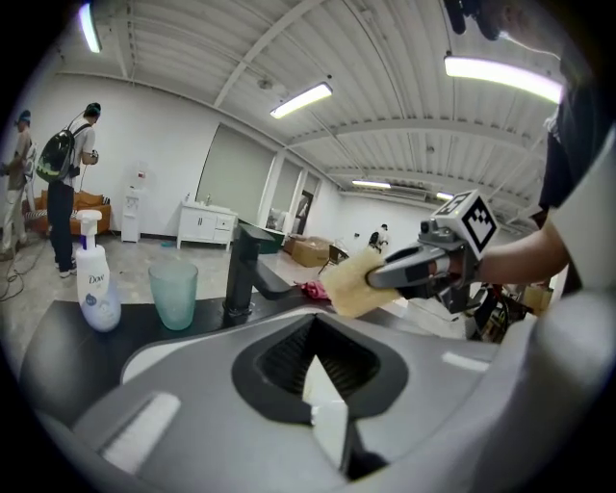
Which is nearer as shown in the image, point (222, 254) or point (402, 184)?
point (222, 254)

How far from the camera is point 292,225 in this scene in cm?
471.4

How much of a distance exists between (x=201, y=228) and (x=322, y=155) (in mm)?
3639

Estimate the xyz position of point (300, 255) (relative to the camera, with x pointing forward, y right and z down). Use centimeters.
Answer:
(341.8, -23.5, 23.4)

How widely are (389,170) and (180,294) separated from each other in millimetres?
4421

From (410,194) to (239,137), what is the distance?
4928 mm

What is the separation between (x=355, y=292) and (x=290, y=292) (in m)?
0.091

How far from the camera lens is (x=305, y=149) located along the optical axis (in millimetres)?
3689

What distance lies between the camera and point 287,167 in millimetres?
3908

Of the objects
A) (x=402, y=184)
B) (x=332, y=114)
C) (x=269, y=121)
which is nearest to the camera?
(x=332, y=114)

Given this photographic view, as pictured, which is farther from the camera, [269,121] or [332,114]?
[269,121]

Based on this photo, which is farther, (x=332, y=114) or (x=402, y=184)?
(x=402, y=184)

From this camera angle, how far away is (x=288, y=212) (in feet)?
14.788

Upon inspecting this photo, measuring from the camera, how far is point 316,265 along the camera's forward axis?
11.351 ft

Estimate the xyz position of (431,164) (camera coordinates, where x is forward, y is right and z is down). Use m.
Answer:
(2.331, 2.593, -1.755)

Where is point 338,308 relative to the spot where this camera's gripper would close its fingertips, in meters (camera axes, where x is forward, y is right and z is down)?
(0.078, 0.030, 0.033)

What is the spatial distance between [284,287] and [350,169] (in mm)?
4752

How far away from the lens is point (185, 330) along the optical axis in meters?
0.178

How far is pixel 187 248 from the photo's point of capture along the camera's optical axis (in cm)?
216.6

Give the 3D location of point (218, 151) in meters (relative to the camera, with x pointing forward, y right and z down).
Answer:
(2.524, -1.995, -2.052)

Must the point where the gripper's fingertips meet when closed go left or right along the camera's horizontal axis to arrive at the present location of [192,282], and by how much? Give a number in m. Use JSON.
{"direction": "left", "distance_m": 0.195}

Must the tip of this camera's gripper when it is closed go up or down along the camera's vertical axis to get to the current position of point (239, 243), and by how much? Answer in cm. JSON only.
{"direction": "up", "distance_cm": 5.8}

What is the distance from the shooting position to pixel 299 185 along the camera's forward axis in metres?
4.391

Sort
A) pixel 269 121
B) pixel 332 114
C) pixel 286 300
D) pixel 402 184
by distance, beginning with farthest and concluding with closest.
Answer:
pixel 402 184
pixel 269 121
pixel 332 114
pixel 286 300

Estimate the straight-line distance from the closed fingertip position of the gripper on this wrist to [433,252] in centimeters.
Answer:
16.2

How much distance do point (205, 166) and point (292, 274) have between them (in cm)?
290.4

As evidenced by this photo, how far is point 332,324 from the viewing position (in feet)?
0.290
